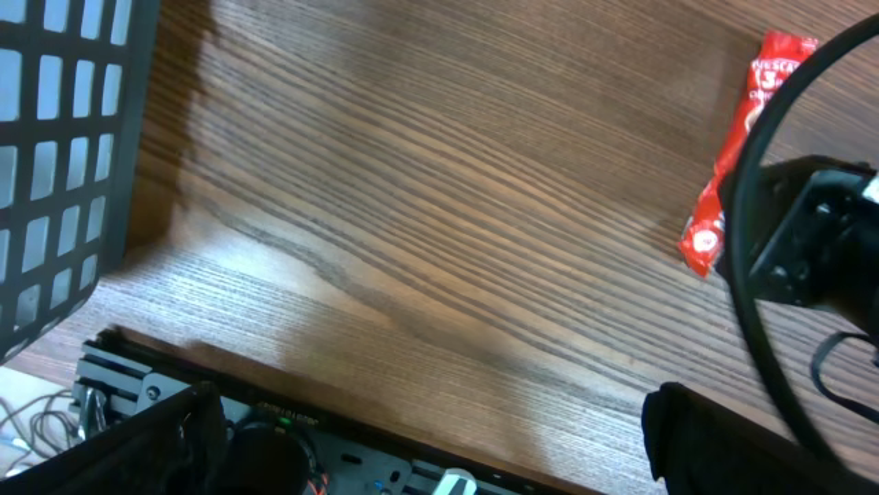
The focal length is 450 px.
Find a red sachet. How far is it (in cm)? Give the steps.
Location: (789, 48)
Opposite edges: (687, 263), (792, 36)
Apparent size = sqrt((792 - 687)**2 + (263 - 36)**2) = 250 px
Real size ~ 15.0 cm
Depth = focal length * real size / apparent size = 450 * 15.0 / 250 = 27.0 cm
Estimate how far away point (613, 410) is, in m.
0.346
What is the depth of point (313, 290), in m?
0.320
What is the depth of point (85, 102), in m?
0.213
